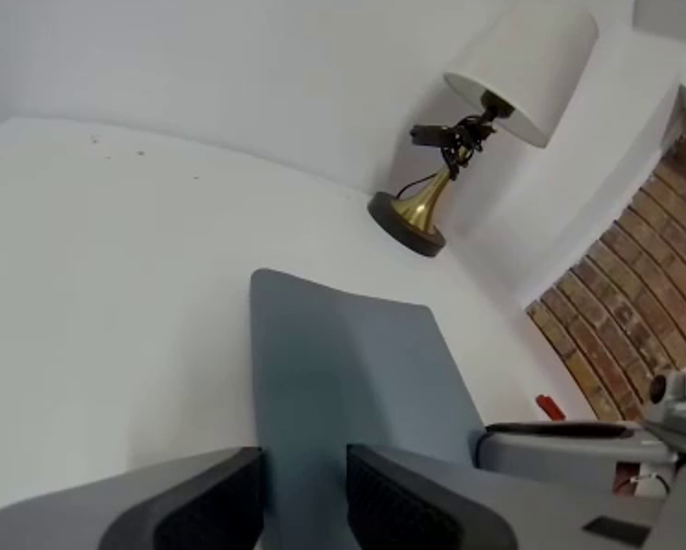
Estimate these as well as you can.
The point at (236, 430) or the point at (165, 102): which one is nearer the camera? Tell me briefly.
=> Closer: the point at (236, 430)
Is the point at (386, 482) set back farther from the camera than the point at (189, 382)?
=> nope
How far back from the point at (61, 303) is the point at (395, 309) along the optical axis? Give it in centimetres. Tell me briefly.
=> 10 cm, approximately.
